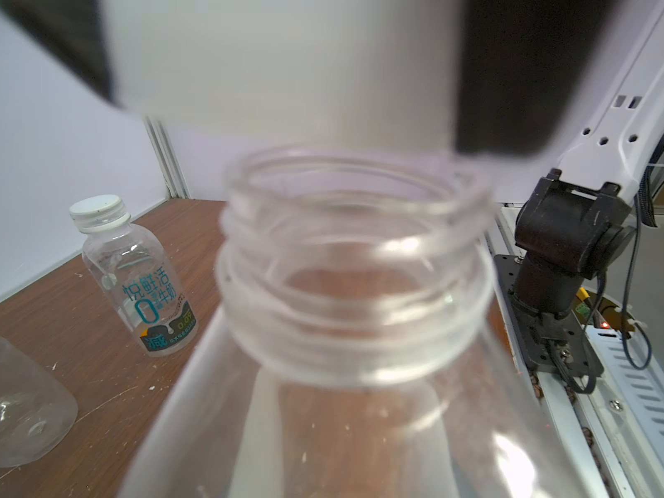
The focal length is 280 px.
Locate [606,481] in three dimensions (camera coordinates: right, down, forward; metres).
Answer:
(0.218, 0.172, 0.200)

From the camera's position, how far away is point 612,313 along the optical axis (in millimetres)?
319

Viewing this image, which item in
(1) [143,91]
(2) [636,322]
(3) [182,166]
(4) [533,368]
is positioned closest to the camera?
(1) [143,91]

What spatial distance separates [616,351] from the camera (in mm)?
279

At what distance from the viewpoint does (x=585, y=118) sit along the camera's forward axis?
24.4 cm

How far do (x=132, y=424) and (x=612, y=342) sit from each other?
1.642 ft

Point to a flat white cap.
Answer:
(287, 73)

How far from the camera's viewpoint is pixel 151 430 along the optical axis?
0.820ft

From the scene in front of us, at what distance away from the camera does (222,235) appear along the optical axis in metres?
0.542

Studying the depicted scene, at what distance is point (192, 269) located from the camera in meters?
0.455

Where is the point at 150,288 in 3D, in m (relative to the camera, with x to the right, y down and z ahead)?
(-0.177, 0.037, 0.277)

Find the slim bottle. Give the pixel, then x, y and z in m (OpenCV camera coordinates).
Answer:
(136, 284), at (-0.186, 0.033, 0.271)

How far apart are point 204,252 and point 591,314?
1.838ft

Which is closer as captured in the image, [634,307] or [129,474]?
[129,474]

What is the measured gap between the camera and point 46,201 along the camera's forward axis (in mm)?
483

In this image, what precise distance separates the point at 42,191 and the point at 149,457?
1.567 ft

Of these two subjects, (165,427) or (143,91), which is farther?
(165,427)

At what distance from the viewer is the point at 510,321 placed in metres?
0.316

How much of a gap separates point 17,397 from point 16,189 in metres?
0.367
